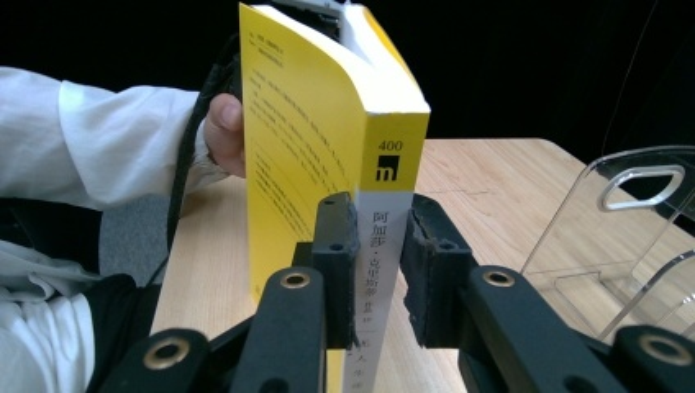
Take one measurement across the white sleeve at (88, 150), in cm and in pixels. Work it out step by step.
Actual size ≈ 11.9 cm
Endpoints: (82, 205), (97, 88)
Apparent size = √((97 - 82)² + (205 - 88)²) = 118 px
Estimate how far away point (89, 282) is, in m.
0.393
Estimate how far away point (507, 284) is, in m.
0.069
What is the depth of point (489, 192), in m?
0.477
